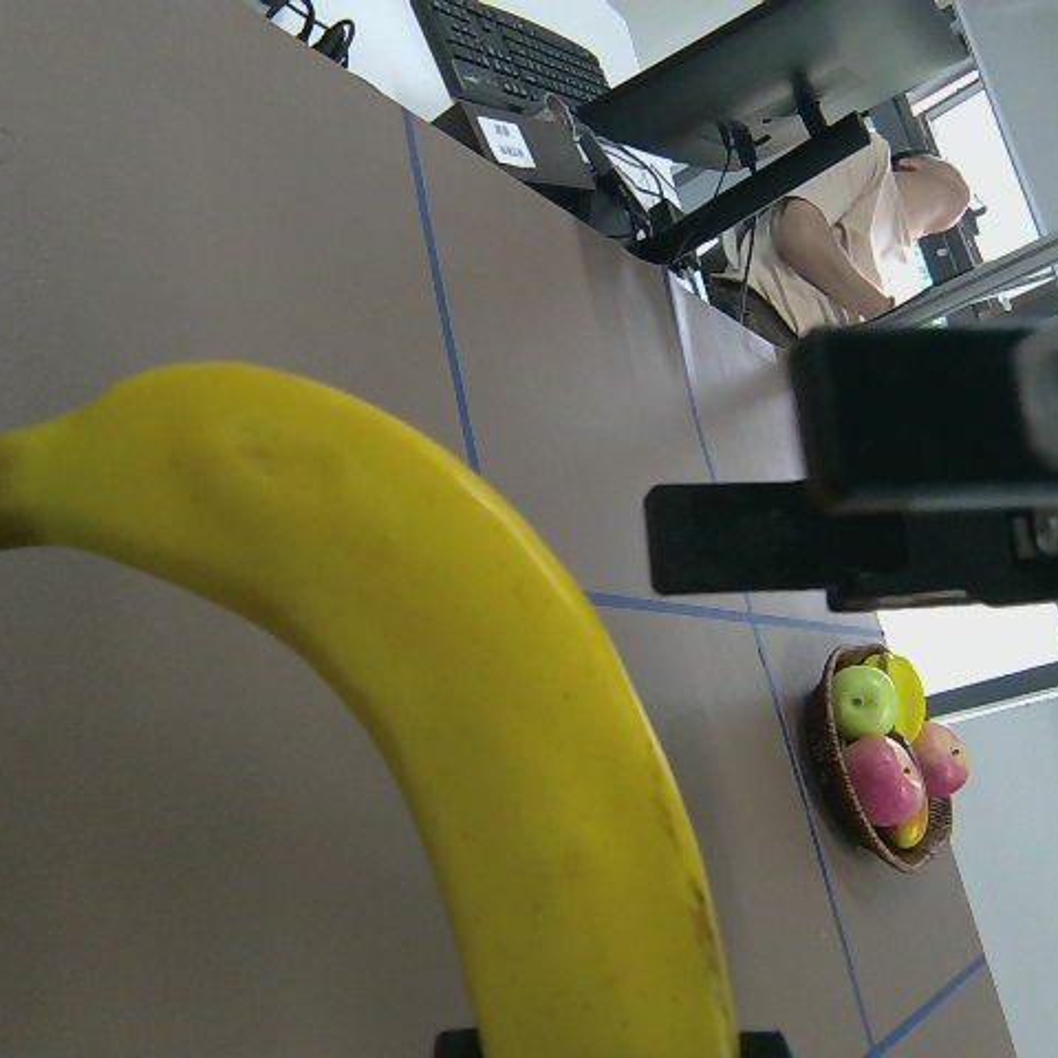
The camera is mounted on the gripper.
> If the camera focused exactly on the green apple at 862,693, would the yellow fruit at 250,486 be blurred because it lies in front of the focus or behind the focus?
in front of the focus
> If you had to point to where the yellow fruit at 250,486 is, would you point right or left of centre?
left
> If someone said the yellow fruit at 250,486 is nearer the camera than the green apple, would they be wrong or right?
right
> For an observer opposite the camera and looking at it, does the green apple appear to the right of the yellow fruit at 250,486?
no
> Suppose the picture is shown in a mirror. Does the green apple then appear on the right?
no
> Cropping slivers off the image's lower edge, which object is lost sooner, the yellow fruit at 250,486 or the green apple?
the green apple
